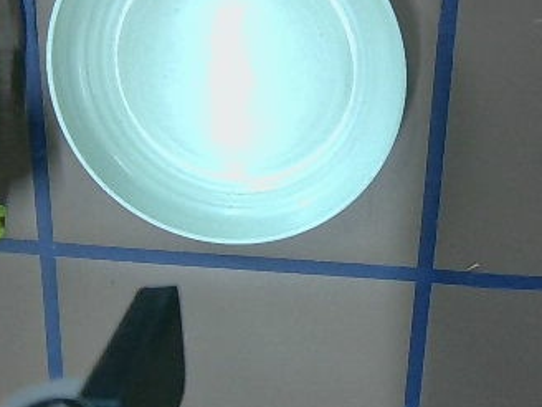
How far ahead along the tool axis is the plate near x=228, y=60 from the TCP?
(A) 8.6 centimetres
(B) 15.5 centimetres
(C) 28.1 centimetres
C
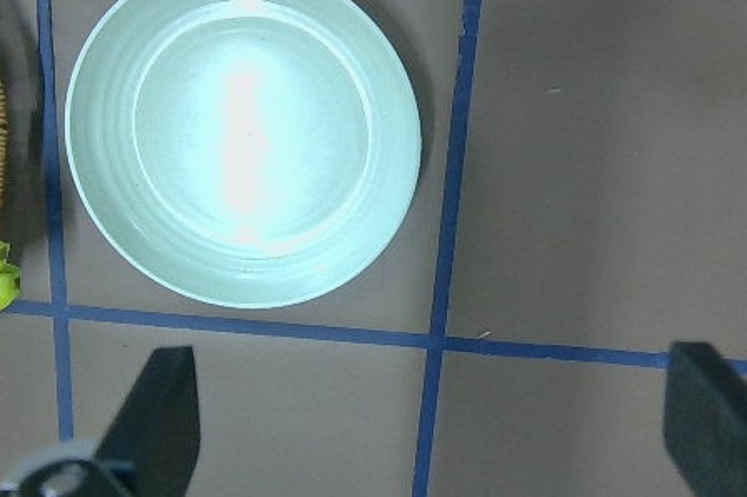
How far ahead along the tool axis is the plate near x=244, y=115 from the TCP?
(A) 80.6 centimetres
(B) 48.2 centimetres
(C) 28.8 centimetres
C
